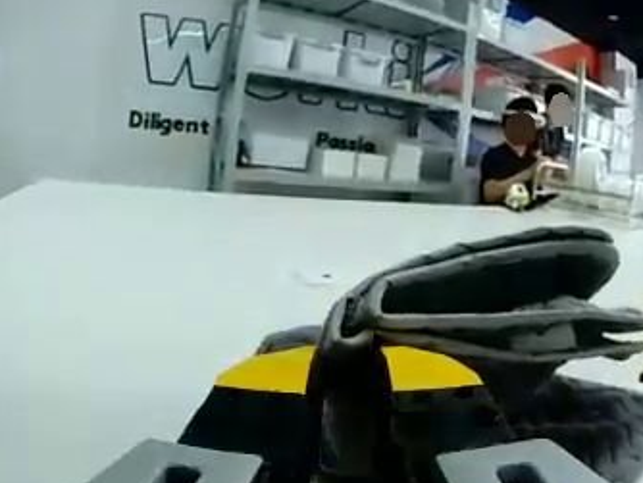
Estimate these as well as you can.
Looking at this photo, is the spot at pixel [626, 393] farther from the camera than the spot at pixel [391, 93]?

No

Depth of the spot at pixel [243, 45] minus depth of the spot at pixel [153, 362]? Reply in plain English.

Around 1.65 meters, I think.

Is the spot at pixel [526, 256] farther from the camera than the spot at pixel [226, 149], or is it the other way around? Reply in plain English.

The spot at pixel [226, 149], it's more distant.

